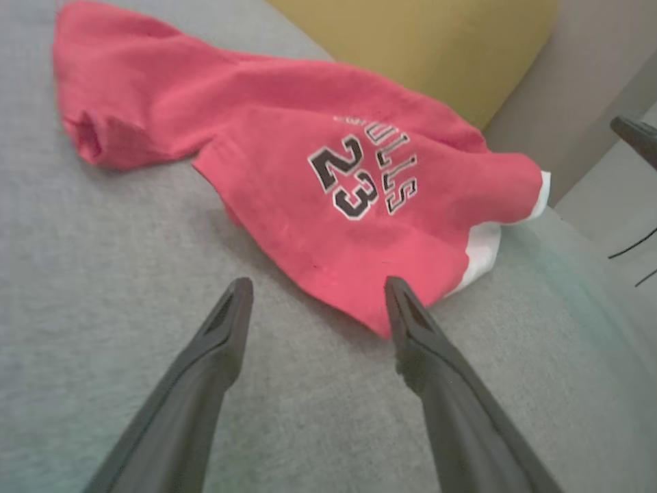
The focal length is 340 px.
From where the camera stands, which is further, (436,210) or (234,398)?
(436,210)

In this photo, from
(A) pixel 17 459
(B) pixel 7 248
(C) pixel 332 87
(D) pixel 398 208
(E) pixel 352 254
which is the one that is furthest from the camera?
(C) pixel 332 87

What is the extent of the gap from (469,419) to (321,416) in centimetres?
6.3

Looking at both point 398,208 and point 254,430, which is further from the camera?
point 398,208

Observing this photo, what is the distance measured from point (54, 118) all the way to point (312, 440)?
0.173m

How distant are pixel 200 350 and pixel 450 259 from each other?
134 millimetres

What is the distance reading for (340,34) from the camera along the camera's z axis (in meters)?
0.704

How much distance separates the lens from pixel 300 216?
5.73 inches

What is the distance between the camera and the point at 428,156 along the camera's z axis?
183 mm

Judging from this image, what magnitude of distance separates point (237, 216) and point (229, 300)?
0.063m

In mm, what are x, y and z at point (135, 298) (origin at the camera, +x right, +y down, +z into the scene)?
(-62, 17, 105)

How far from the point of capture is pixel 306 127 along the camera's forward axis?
0.501 ft

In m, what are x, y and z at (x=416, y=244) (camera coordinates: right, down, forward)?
(0.043, -0.001, 0.167)

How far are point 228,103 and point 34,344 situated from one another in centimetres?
15.3

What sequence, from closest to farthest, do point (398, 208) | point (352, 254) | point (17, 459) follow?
1. point (17, 459)
2. point (352, 254)
3. point (398, 208)

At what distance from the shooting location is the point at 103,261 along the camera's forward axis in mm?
108

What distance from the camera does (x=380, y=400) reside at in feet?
0.419

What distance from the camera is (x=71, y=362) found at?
0.277 feet

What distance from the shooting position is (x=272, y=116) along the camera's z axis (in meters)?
0.149

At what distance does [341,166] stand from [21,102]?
5.79 inches

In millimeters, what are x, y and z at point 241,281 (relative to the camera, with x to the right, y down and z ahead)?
(-26, 11, 99)

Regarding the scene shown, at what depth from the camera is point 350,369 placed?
129 millimetres

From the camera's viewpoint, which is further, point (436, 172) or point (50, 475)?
point (436, 172)
